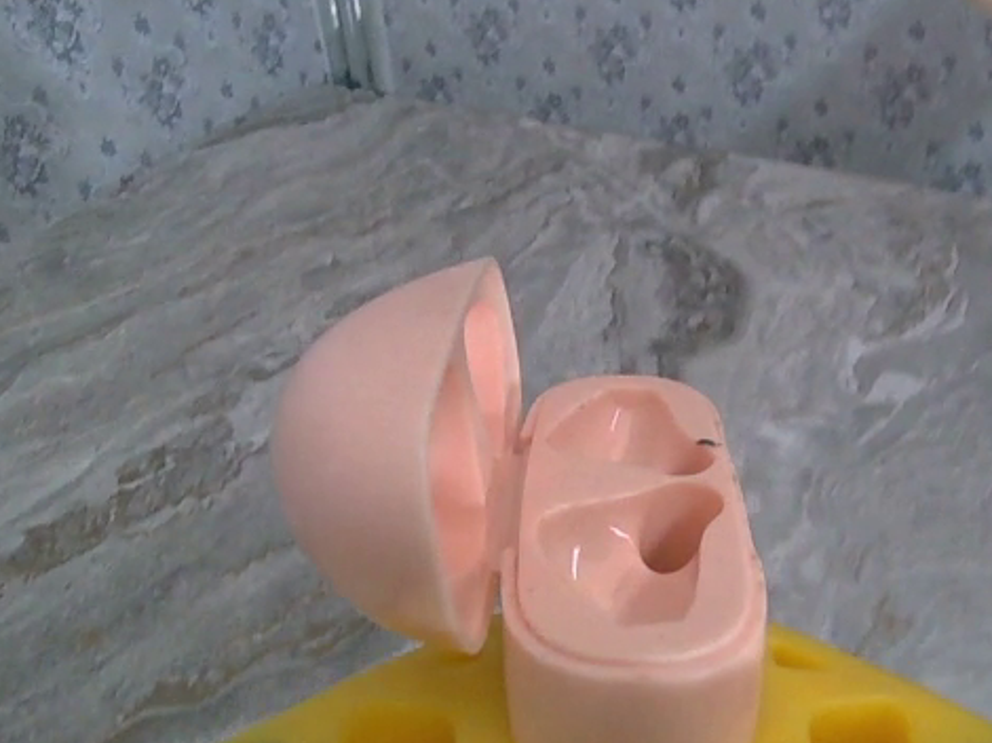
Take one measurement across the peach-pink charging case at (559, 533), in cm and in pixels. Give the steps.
Actual span ~ 4.7 cm
Endpoints: (353, 312), (750, 739)
Span in the image = sqrt((750 - 353)**2 + (739 - 312)**2) = 583 px
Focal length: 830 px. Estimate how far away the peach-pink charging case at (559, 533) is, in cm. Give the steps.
Depth = focal length * actual span / span in the image = 830 * 4.7 / 583 = 6.7 cm
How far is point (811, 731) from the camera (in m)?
0.066
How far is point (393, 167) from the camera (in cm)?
57.3
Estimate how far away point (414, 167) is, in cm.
57.4
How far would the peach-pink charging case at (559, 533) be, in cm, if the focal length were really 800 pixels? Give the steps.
Depth = focal length * actual span / span in the image = 800 * 4.7 / 583 = 6.4 cm
